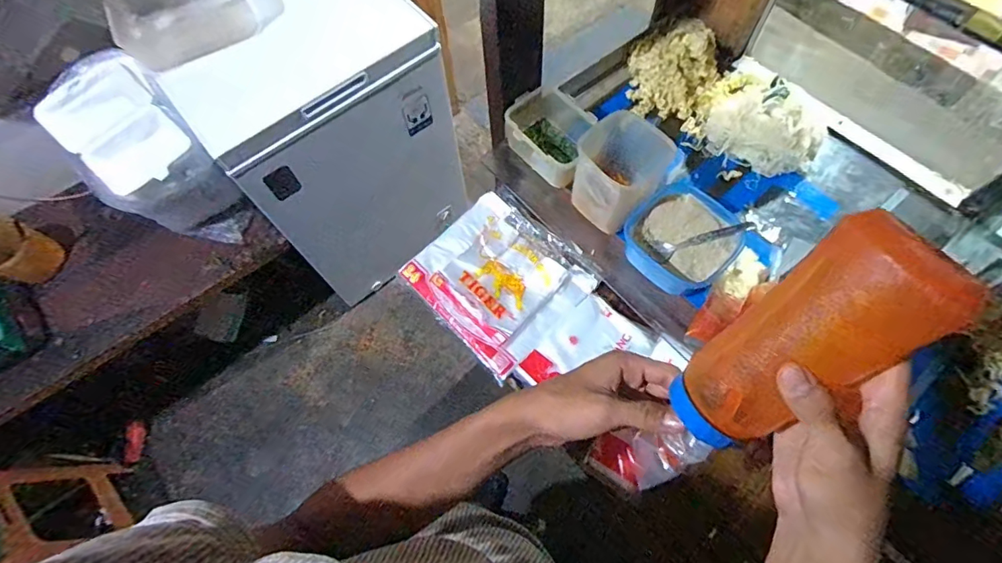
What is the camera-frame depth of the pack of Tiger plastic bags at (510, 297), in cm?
75.3
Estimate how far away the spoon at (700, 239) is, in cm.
57.5
